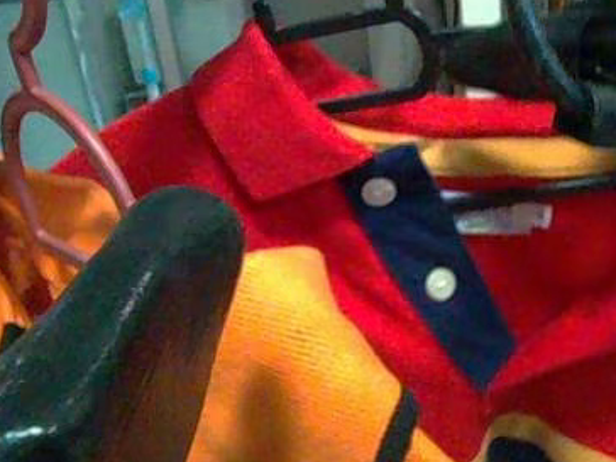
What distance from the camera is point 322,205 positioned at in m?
0.230

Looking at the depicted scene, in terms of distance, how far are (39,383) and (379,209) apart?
17.1 centimetres

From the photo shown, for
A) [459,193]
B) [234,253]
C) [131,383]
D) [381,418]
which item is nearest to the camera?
[131,383]

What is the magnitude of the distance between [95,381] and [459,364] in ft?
0.615

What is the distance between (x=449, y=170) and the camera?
22.6cm

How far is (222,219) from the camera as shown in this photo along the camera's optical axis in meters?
0.096

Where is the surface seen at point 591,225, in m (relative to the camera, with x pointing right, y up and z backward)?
(0.097, 0.001, -0.226)

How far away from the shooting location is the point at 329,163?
211 mm

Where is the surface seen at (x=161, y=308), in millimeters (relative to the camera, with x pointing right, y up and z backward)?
(-15, -8, -77)

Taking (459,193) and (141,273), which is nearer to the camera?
(141,273)

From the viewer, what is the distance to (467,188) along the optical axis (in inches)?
8.98

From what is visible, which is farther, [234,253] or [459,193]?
[459,193]

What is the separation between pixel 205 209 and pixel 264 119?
12.7 cm

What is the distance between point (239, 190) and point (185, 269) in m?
0.146

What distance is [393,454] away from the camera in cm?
15.1

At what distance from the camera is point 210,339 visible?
3.82 inches

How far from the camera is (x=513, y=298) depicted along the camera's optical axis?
24.0 centimetres

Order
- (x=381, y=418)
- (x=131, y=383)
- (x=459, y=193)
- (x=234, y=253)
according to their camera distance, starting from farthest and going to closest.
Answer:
(x=459, y=193) → (x=381, y=418) → (x=234, y=253) → (x=131, y=383)

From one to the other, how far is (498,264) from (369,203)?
0.169 feet

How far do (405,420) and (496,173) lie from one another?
0.103 meters

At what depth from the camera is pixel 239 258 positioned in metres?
0.105

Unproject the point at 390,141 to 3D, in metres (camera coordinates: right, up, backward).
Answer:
(0.028, 0.030, -0.228)

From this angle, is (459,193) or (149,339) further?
(459,193)
